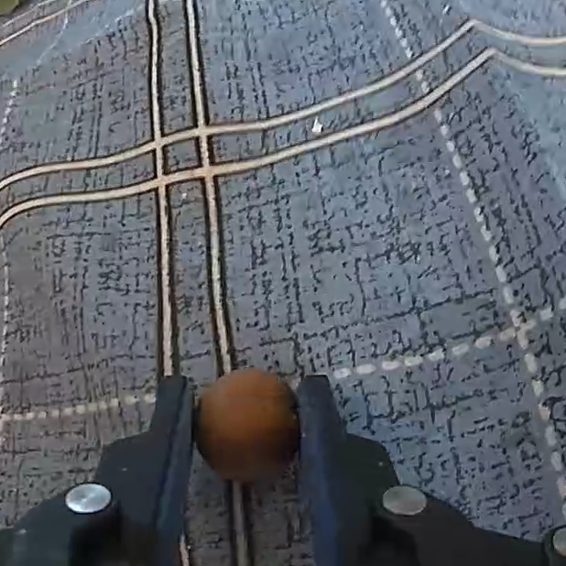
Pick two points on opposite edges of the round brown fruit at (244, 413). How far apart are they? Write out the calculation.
Actual size: about 2.4 cm
Edges: (236, 370), (257, 479)
Size in the image = sqrt((257 - 236)^2 + (479 - 370)^2) = 111 px
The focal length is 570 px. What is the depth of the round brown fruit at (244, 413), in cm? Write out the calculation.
Depth = focal length * actual size / size in the image = 570 * 2.4 / 111 = 12.3 cm
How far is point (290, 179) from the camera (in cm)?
16.2
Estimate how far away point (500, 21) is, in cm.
15.5
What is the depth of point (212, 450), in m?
0.116
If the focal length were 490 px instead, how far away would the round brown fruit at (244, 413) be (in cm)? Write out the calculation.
Depth = focal length * actual size / size in the image = 490 * 2.4 / 111 = 10.6 cm
